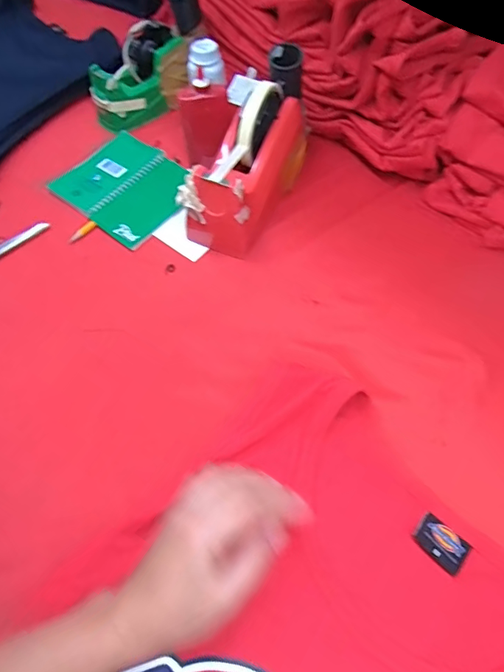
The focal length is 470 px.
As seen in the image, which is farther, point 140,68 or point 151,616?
point 140,68

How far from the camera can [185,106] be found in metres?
0.528

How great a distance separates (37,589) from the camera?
1.175 feet

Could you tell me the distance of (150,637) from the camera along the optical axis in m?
0.287

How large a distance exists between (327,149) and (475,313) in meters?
0.285

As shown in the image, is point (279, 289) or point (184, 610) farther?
point (279, 289)

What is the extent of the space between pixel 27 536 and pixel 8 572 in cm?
2.8

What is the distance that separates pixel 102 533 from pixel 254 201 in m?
0.348

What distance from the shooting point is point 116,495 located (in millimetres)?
384

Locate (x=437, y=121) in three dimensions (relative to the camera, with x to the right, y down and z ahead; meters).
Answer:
(0.202, -0.233, 0.510)

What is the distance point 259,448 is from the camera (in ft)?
1.328

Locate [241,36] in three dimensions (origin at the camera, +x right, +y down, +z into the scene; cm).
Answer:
(-1.5, -42.3, 66.3)

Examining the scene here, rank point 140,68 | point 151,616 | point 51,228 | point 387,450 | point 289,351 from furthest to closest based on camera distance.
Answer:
point 140,68 > point 51,228 > point 289,351 > point 387,450 > point 151,616

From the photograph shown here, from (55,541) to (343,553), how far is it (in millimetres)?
229

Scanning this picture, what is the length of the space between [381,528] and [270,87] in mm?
435

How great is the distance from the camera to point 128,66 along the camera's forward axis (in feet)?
2.081

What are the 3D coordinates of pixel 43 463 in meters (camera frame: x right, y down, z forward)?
(-0.184, 0.113, 0.415)

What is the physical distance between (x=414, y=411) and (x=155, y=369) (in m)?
0.244

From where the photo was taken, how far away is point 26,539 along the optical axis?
1.252 ft

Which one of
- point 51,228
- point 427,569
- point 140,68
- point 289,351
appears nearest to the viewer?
point 427,569

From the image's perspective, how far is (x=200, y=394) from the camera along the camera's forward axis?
43.5cm

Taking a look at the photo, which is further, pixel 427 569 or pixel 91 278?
pixel 91 278

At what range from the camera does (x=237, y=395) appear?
430 mm
